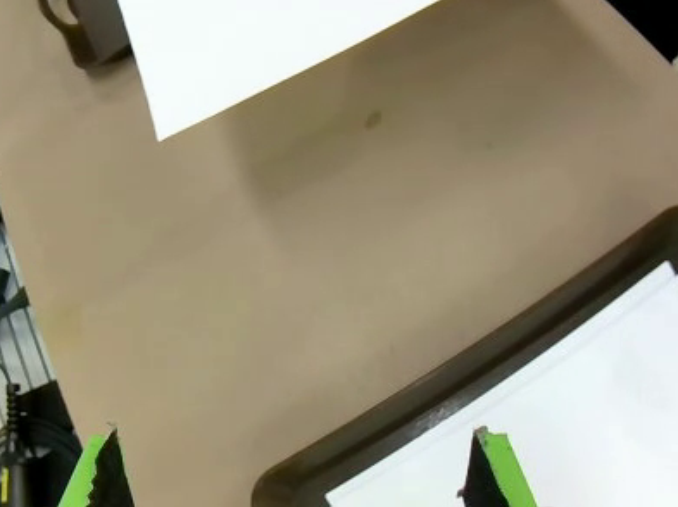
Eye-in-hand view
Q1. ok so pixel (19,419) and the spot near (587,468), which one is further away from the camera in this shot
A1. pixel (19,419)

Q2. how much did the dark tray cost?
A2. can't tell from the photo

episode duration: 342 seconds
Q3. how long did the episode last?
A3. 342 seconds

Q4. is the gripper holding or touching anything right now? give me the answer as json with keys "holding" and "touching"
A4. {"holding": null, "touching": null}

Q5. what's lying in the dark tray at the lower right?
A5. something flat and white, like paper

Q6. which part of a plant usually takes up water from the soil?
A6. the roots

